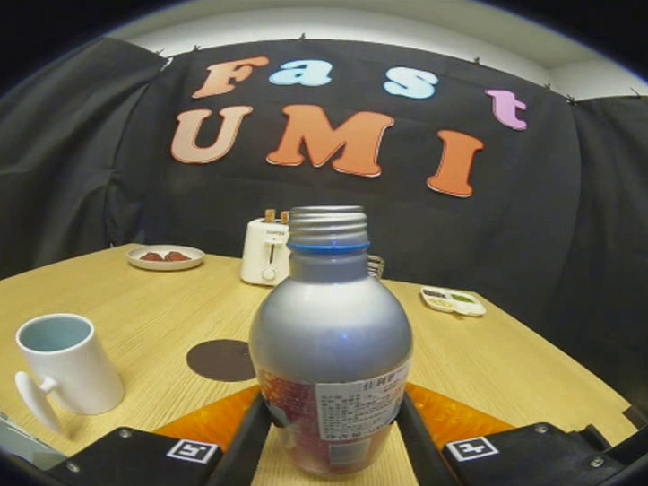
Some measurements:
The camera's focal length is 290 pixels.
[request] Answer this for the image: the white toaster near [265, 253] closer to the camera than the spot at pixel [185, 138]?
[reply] yes
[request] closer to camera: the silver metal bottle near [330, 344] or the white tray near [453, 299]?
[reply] The silver metal bottle is nearer.
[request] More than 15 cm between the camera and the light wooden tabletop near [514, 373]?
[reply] yes
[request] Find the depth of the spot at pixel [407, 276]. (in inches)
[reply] Around 35.6 in.
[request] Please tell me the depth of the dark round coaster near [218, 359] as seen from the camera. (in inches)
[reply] Somewhere near 12.7 in.
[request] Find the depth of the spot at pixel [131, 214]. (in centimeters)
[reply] 95.7 cm from the camera.
